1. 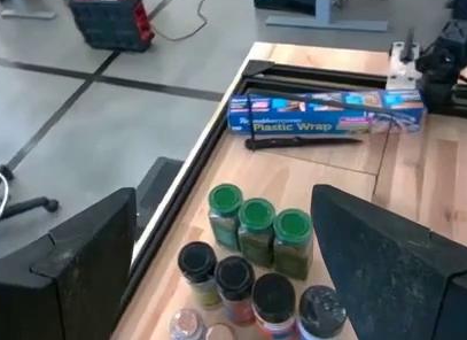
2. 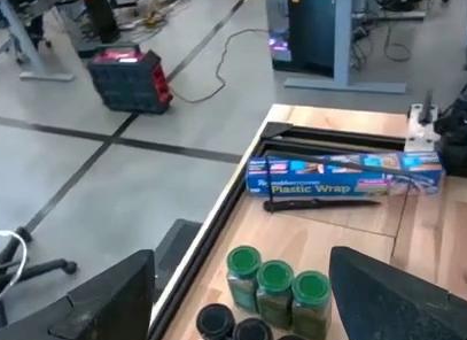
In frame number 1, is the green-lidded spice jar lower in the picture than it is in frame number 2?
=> No.
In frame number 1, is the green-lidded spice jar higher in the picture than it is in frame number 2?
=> Yes.
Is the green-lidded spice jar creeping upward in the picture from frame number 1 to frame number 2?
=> No.
